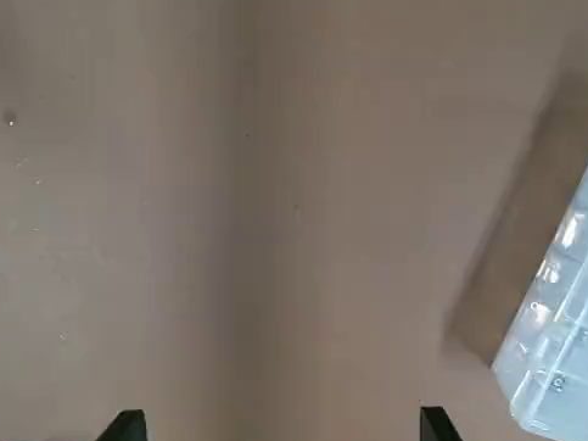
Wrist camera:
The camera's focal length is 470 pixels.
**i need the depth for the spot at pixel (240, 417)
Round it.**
~63 cm

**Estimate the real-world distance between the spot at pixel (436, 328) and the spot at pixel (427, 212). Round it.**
~15 cm

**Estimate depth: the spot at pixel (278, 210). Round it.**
~58 cm

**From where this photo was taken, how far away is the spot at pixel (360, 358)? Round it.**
~60 cm

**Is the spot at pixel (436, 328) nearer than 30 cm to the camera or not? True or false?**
false

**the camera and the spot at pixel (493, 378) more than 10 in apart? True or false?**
true

